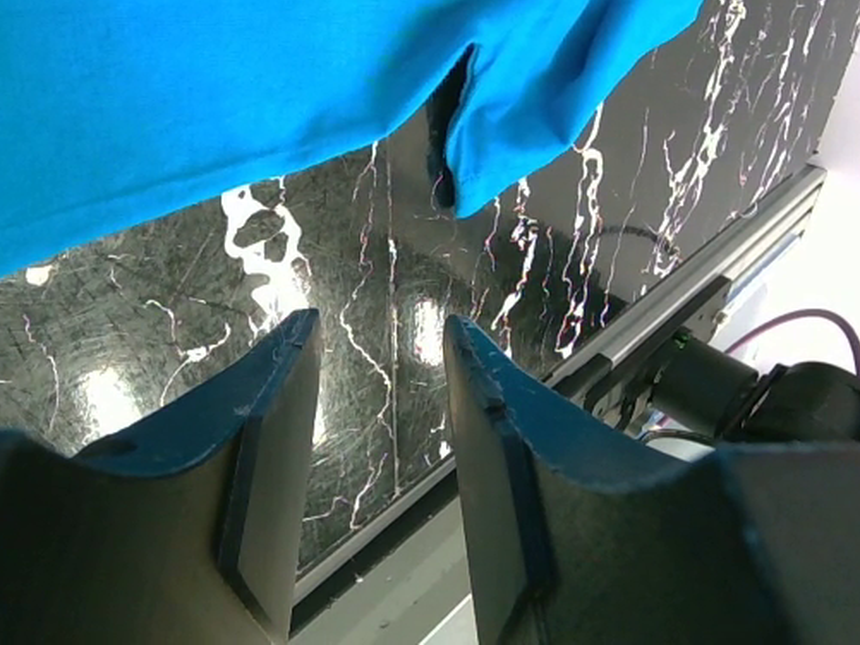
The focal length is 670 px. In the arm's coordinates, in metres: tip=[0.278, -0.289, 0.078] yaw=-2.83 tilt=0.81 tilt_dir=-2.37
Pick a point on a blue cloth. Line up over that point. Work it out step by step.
Blue cloth: pixel (107, 26)
Spot straight below the gripper: (224, 219)
Gap right in the image ≈ -0.024 m
Gap up in the image ≈ 0.057 m
Image right, in the arm's axes = (cos(yaw), sin(yaw)) = (cos(-2.83), sin(-2.83)) = (-0.952, -0.307)
Image up, in the arm's axes = (-sin(yaw), cos(yaw)) = (0.307, -0.952)
Move = gap right × image right + gap up × image up = -0.024 × (-0.952, -0.307) + 0.057 × (0.307, -0.952) = (0.040, -0.047) m
New position = tip + move = (0.278, -0.289) + (0.040, -0.047) = (0.318, -0.336) m
Length of the move = √(0.040² + (-0.047)²) = 0.062 m
Lined up already (within 0.02 m)? 0.062 ≥ 0.02, so no
